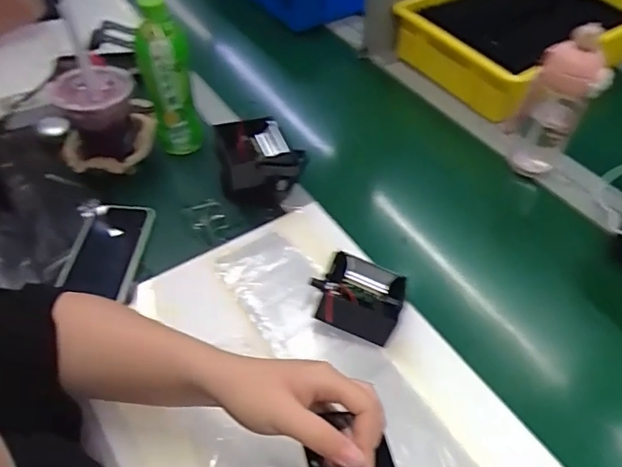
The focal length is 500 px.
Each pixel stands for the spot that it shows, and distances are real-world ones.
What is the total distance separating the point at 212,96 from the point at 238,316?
15.96 inches

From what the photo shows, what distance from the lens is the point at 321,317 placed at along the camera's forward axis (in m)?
0.518

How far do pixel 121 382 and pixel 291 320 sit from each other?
0.184 m

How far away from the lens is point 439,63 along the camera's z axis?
0.776 metres

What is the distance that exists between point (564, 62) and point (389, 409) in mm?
456

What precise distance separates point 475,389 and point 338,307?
0.165 m

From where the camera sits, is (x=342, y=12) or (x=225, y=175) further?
(x=342, y=12)

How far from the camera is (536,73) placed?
0.684 metres

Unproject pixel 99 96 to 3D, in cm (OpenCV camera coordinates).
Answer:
(-24.2, -15.7, 57.4)

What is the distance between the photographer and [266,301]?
1.763 ft

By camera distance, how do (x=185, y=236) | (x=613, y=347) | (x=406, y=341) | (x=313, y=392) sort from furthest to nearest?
1. (x=613, y=347)
2. (x=185, y=236)
3. (x=406, y=341)
4. (x=313, y=392)

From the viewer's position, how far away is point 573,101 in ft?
2.006

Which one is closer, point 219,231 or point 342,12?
point 219,231

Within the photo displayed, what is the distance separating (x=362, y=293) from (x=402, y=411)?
0.418 ft

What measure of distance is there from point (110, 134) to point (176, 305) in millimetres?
221

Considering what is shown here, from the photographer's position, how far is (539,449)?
1.551ft

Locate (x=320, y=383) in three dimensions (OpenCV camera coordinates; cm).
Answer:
(0.7, 10.5, 35.3)

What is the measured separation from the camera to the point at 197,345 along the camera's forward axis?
1.300 ft

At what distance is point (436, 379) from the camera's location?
0.523m

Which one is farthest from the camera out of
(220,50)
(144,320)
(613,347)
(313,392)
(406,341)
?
(220,50)

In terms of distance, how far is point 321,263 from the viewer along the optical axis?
0.571 m

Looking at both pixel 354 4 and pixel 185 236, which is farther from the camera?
pixel 354 4

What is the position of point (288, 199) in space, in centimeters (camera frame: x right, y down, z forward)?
(-2.8, -4.3, 64.3)
